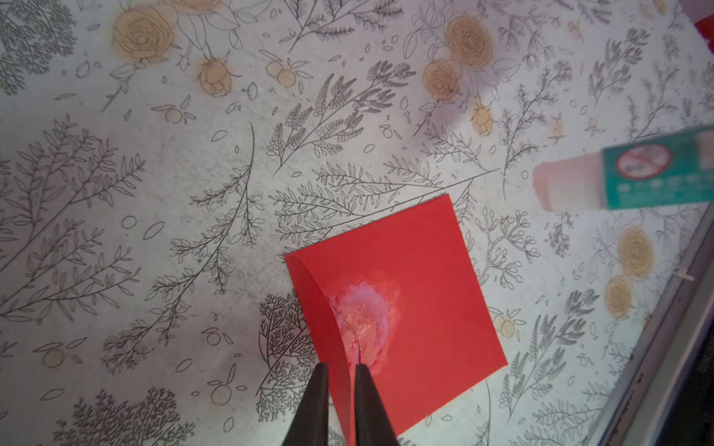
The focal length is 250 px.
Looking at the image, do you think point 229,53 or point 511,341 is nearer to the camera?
point 229,53

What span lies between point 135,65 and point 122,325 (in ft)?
0.40

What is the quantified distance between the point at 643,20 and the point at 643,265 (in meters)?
0.21

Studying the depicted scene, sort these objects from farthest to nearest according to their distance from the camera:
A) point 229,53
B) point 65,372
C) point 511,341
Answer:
point 511,341 > point 229,53 > point 65,372

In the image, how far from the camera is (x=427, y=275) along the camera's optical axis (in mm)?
148

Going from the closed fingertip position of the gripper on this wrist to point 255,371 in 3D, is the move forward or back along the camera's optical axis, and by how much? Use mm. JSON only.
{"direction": "forward", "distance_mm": 30}

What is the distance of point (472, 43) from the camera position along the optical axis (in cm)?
17.9

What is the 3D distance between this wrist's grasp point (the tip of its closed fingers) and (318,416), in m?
0.03

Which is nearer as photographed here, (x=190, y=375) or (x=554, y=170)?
(x=190, y=375)

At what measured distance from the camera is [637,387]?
0.18 metres

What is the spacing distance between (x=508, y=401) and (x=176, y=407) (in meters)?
0.19

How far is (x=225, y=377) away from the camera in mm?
122

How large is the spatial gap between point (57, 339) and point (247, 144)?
0.12 metres

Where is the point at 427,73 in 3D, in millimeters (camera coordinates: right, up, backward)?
(53, 99, -167)

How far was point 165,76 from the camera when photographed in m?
0.13

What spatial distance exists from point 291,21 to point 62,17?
11.1 cm

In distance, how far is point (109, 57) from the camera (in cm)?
12.5

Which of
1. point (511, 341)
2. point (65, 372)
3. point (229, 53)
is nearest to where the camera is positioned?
point (65, 372)

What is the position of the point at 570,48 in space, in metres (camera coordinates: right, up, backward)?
(0.180, 0.139, -0.202)

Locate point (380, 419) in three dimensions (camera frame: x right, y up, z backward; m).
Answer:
(0.009, -0.047, -0.066)

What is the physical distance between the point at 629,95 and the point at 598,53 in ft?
0.14

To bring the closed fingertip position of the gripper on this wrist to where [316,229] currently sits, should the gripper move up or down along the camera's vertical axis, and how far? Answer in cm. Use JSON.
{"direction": "up", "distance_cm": 5.1}

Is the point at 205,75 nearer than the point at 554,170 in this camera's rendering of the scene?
Yes

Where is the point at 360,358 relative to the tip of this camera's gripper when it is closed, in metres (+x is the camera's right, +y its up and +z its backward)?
(0.006, -0.010, -0.032)

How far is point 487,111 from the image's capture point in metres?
0.18

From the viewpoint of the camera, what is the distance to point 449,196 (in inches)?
6.37

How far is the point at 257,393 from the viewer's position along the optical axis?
4.92 inches
